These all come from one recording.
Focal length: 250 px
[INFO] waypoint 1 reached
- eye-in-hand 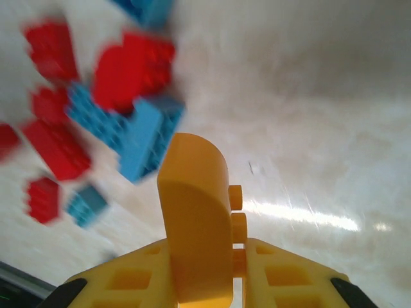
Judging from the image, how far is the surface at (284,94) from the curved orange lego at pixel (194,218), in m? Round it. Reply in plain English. About 0.11 m, straight-line.
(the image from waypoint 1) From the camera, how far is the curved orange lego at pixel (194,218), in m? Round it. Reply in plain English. About 0.08 m from the camera.
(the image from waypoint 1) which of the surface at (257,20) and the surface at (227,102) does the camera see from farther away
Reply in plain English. The surface at (227,102) sits farther back.
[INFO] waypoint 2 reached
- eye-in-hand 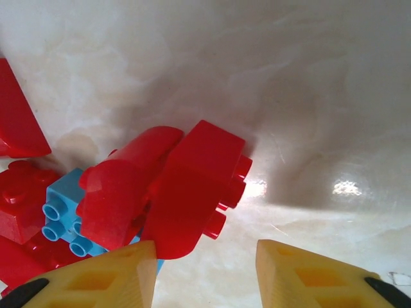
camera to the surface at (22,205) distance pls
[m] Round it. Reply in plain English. Somewhere near 0.11 m.
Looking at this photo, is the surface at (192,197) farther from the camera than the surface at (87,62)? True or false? false
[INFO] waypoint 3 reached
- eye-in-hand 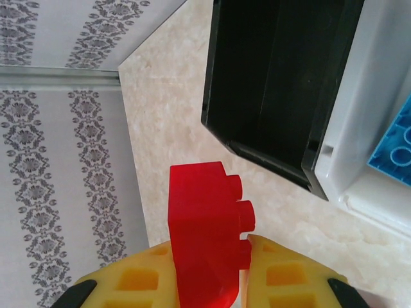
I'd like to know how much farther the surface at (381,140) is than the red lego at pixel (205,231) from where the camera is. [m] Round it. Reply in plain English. It's 0.11 m deeper.
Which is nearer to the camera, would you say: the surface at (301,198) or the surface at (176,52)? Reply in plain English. The surface at (301,198) is nearer.
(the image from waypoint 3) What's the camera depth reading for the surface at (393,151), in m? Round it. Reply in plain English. Maybe 0.17 m.
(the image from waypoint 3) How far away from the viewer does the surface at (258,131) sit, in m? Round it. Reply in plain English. The depth is 0.29 m.
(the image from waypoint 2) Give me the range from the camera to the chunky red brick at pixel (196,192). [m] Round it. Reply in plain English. 0.08 m or so.
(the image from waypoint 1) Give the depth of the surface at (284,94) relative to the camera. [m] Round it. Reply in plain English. About 0.16 m from the camera.
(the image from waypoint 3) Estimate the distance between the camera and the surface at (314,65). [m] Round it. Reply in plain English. Close to 0.23 m.
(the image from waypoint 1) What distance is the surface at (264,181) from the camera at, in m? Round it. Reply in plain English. The surface at (264,181) sits about 0.18 m away.
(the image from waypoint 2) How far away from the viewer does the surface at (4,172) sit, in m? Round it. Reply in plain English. Close to 0.12 m.
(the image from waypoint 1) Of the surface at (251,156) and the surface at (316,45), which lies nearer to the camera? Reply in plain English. Going with the surface at (316,45).
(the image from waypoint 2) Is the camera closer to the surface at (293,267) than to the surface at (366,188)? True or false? true
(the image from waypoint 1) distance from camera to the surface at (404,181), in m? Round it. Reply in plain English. Maybe 0.14 m.
